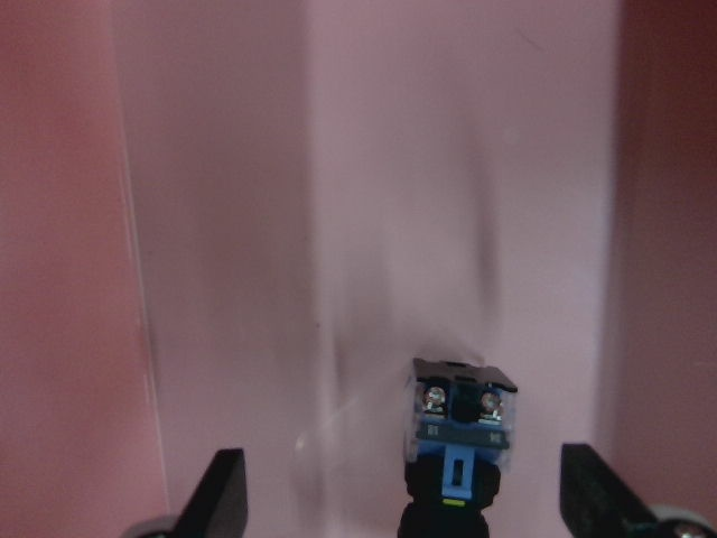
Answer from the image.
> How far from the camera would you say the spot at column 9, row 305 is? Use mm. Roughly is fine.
113 millimeters.
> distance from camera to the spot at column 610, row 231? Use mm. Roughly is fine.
174 millimeters.
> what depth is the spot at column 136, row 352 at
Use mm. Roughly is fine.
174 millimeters.
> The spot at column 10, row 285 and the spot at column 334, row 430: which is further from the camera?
The spot at column 334, row 430.
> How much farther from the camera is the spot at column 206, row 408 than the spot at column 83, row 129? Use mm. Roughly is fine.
36 millimeters.
